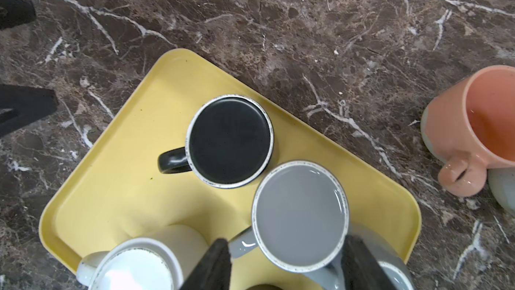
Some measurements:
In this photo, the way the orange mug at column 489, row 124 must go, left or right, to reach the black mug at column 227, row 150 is left.
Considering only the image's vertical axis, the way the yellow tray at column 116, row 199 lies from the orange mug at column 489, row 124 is down.
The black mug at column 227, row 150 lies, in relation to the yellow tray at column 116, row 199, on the right side of it in the image.
